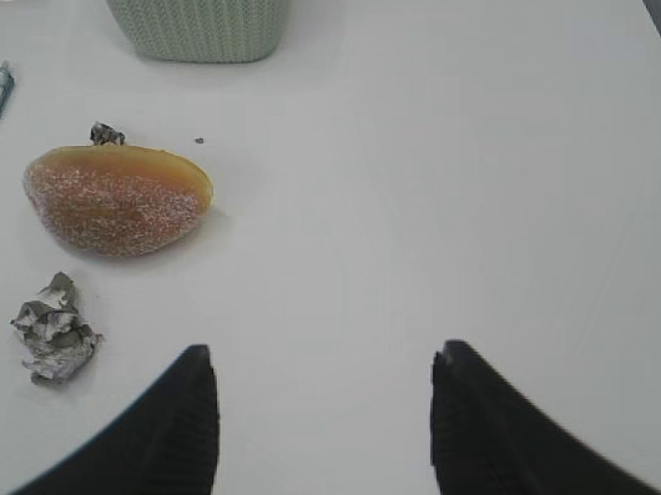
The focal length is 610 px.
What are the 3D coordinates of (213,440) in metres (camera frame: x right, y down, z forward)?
(-0.021, 0.035, 0.112)

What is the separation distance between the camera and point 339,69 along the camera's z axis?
50.8 centimetres

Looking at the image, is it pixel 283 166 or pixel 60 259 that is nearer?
pixel 60 259

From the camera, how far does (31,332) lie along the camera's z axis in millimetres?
339

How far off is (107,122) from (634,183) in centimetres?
39.0

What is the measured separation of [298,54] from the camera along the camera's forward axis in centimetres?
51.7

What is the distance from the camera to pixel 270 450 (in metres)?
0.326

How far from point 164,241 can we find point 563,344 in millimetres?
249

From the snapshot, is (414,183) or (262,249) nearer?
(262,249)

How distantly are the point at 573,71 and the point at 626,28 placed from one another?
8.9 cm

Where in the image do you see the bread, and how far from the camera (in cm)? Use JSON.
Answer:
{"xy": [116, 197], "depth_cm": 35.1}

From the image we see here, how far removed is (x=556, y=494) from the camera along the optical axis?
0.233ft

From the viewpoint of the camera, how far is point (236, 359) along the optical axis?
13.95 inches

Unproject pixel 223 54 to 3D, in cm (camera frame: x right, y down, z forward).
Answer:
(-8.7, -15.7, 49.4)

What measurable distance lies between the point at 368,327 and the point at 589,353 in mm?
130

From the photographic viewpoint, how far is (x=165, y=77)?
49.4cm

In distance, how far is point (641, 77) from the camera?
0.510 meters

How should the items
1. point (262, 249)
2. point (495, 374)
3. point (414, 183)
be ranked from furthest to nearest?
point (414, 183) > point (262, 249) > point (495, 374)

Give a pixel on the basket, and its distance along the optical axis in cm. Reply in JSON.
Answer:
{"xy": [193, 6], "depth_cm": 44.9}
